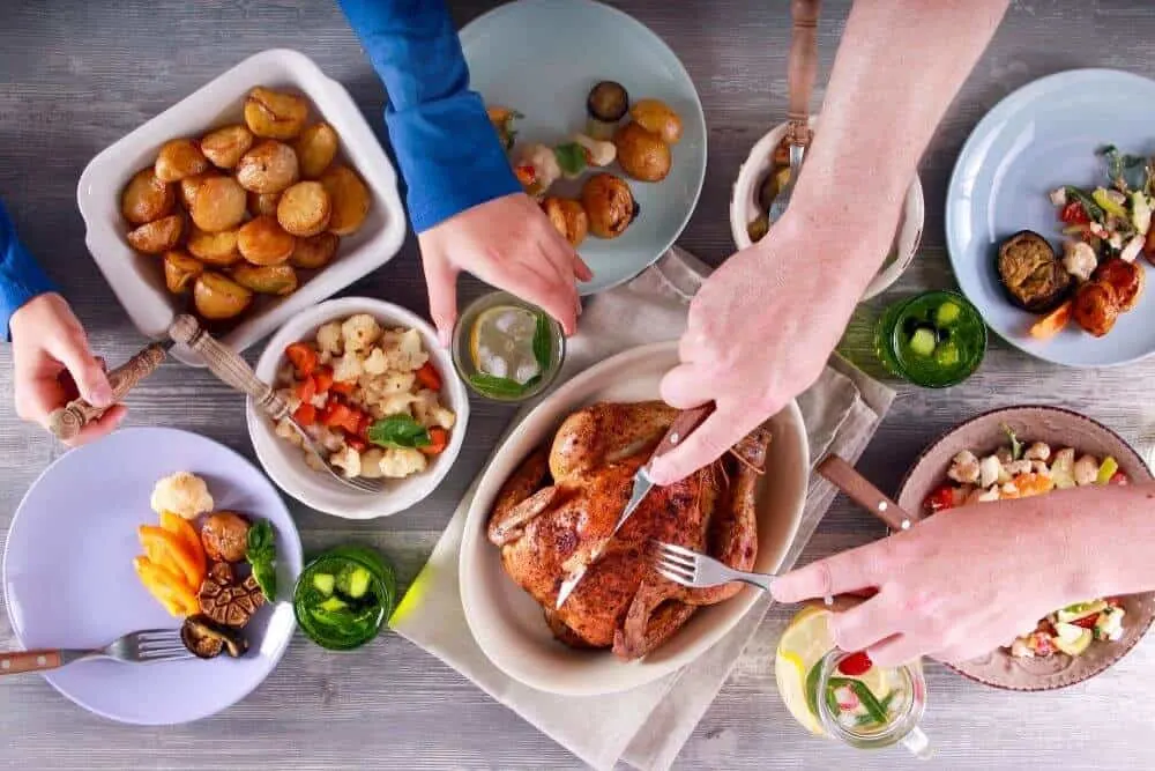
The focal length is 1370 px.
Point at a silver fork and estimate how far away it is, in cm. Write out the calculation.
Position in the image: (254, 391)
Edges: (176, 319), (381, 490)
Size in pixels = √((381 − 176)² + (490 − 319)²) = 267 px
True size ≈ 21.1 cm
Distance = focal length × true size ÷ size in pixels = 1370 × 21.1 ÷ 267 = 108.3 cm
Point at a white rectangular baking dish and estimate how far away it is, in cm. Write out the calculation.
Position in the image: (196, 123)
Edges: (90, 250), (379, 143)
Size in pixels = √((379 − 90)² + (250 − 143)²) = 308 px
True size ≈ 24.7 cm
Distance = focal length × true size ÷ size in pixels = 1370 × 24.7 ÷ 308 = 109.9 cm
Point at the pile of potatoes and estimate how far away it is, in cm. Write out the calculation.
Position in the image: (245, 205)
Edges: (146, 253), (335, 156)
Size in pixels = √((335 − 146)² + (253 − 156)²) = 212 px
True size ≈ 17.1 cm
Distance = focal length × true size ÷ size in pixels = 1370 × 17.1 ÷ 212 = 110.5 cm
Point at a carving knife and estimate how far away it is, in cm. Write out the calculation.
Position in the image: (640, 489)
Edges: (554, 607), (712, 401)
Size in pixels = √((712 − 554)² + (607 − 401)²) = 260 px
True size ≈ 18.6 cm
Distance = focal length × true size ÷ size in pixels = 1370 × 18.6 ÷ 260 = 98.0 cm
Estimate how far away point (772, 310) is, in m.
0.854
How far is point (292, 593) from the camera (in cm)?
115.8
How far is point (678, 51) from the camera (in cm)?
120.4
